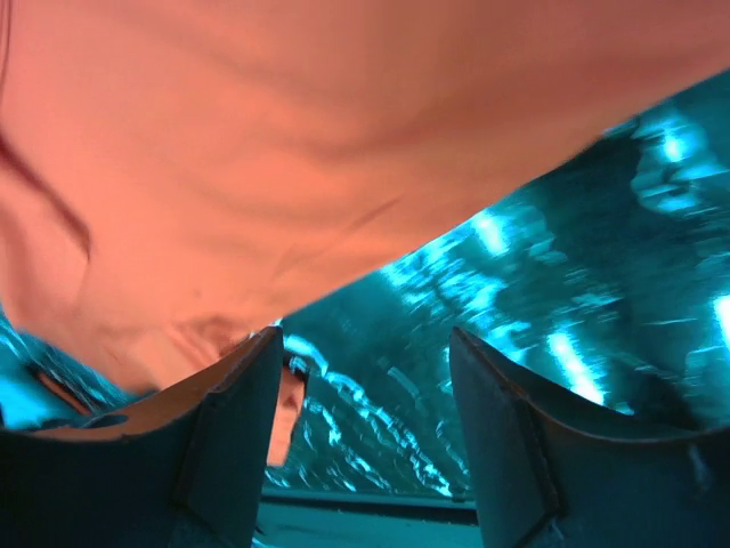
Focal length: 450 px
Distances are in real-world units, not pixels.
pixel (349, 227) / pixel (679, 290) distance:
138 mm
viewer distance to pixel (467, 528):
371 mm
measured depth of pixel (396, 433):
319 mm
farther target (pixel (232, 55), pixel (358, 258)):
pixel (358, 258)
pixel (679, 290) depth (from camera):
170 mm
nearest to cam (pixel (349, 227)|pixel (165, 384)):
pixel (349, 227)
